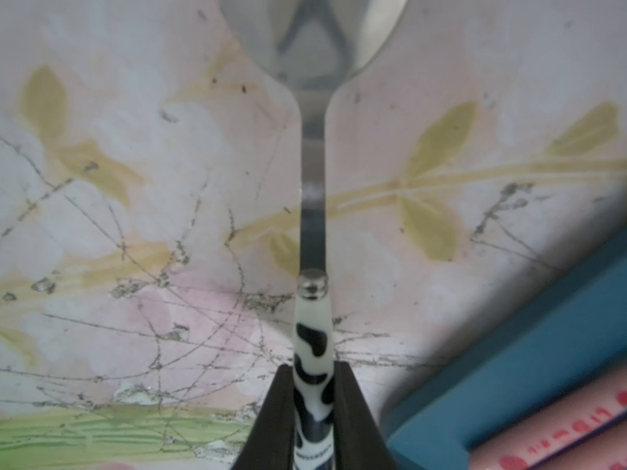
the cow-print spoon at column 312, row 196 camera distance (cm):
8.4
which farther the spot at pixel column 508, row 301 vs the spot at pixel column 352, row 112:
spot at pixel column 508, row 301
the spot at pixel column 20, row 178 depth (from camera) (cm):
8.0
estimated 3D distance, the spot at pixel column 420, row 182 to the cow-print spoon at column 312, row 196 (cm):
3.5
